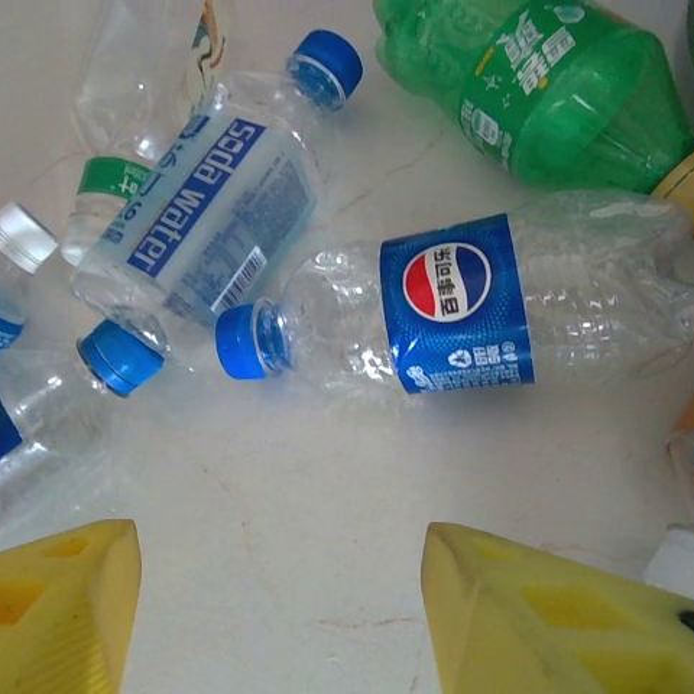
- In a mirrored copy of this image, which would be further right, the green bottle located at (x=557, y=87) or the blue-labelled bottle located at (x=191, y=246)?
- the blue-labelled bottle
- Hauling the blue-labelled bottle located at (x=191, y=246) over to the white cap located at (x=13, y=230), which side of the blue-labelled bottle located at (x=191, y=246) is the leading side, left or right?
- left
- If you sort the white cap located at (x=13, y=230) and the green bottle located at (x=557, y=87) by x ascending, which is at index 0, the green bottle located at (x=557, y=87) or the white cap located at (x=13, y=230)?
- the white cap
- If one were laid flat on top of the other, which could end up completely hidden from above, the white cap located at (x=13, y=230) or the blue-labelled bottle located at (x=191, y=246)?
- the white cap
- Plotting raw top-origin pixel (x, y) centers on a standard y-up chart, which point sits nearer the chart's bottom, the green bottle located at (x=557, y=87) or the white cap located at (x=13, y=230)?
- the green bottle
